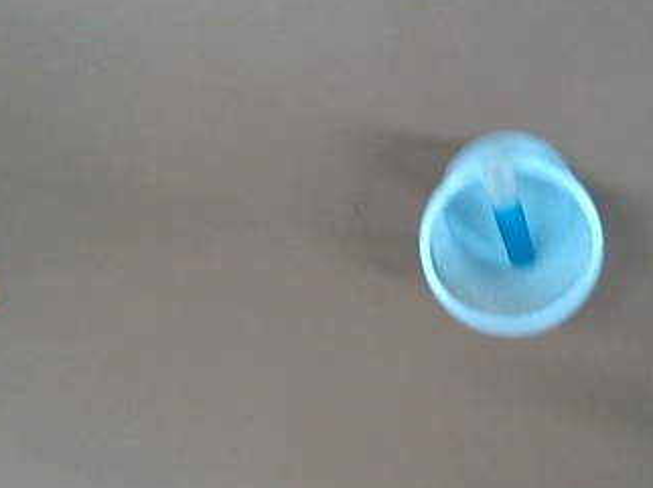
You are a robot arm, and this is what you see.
**Guess how far the surface at (487, 136) is from the lens. Measure in inches.**
18.6 inches

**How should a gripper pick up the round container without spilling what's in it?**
Grip the sides gently and keep it upright.

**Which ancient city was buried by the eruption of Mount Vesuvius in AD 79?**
The Roman city of Pompeii was buried by that eruption.

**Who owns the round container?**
The photo doesn't show who owns it, so I can't tell.

**Could you estimate how far the surface at (163, 77) is from the camera? Measure in inches.**
19.9 inches

**Report the depth value at the blue cup at pixel (510, 231). Measure in inches.**
17.0 inches

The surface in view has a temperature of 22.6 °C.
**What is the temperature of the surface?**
The surface is at 22.6 °C.

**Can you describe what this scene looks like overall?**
The photo looks down on a plain greyish-brown surface that is mostly empty. A pale blue, round, cup-like container sits toward the right, with a narrow object that is part blue and part whitish in it. The picture is somewhat blurry, and there are soft shadows on the surface.

